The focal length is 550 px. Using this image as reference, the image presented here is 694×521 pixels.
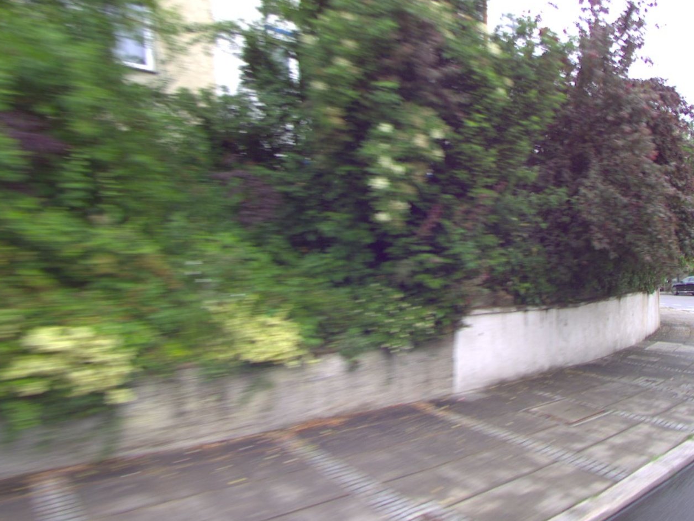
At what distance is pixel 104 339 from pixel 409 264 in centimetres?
278

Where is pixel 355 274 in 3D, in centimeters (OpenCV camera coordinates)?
(10, 14, 589)

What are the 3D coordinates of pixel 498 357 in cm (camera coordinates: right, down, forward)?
(190, 116, 669)

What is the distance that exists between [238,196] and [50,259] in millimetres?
2738

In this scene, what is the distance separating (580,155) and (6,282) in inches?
303

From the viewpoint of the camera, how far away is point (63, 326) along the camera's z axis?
380cm

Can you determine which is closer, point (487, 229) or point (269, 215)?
point (269, 215)

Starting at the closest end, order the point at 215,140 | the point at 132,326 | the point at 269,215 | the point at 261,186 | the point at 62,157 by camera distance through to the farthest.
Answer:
the point at 132,326 < the point at 62,157 < the point at 261,186 < the point at 269,215 < the point at 215,140

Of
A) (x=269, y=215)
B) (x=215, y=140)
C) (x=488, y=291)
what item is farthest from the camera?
(x=215, y=140)

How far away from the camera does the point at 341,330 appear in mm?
5347

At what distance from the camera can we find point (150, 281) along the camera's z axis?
4.41 meters

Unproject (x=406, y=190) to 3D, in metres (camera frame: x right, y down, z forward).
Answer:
(0.65, -0.72, 5.88)

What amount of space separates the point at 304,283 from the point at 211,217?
4.41 feet

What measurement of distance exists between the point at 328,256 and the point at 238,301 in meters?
1.28

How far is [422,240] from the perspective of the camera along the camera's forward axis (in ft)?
19.0

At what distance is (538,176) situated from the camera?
25.6ft

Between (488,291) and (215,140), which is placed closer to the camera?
(488,291)

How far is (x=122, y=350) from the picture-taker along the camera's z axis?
13.0 feet

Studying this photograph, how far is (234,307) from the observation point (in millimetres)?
4941

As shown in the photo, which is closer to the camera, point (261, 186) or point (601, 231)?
point (261, 186)

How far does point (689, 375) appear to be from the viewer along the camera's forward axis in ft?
24.3

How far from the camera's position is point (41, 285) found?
4516 millimetres

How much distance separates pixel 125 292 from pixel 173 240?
114cm
